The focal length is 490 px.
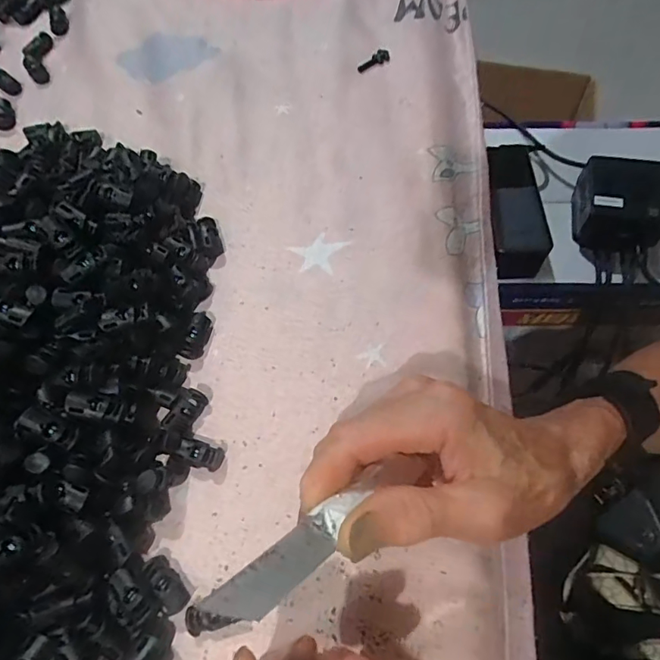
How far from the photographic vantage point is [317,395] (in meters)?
0.280

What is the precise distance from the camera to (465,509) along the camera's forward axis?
183 millimetres

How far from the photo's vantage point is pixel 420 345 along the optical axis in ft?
0.947

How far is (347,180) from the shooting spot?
346 millimetres

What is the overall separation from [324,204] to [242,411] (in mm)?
154

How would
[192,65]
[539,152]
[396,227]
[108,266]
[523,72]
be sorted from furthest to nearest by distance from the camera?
[523,72], [539,152], [192,65], [396,227], [108,266]

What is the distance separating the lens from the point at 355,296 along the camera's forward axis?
0.306 m

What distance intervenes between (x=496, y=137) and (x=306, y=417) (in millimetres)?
451

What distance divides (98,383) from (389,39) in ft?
1.141

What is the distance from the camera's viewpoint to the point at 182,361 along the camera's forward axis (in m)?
0.293

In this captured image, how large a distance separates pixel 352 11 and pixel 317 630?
462 millimetres

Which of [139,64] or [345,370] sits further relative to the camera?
[139,64]

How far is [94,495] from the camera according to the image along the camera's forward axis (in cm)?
24.2

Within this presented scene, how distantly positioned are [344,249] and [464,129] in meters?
0.142

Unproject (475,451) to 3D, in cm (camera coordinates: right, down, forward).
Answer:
(5.8, 4.9, 19.5)

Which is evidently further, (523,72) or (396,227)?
(523,72)

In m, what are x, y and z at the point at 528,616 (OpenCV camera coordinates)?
(0.102, 0.147, 0.249)

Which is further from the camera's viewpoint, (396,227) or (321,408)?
(396,227)

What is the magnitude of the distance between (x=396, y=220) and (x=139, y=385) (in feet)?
0.620

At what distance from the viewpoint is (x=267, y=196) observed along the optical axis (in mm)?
344

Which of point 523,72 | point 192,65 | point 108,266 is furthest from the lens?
point 523,72

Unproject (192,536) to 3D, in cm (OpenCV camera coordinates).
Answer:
(-7.1, 10.6, 25.1)

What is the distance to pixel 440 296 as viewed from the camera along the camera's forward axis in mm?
302
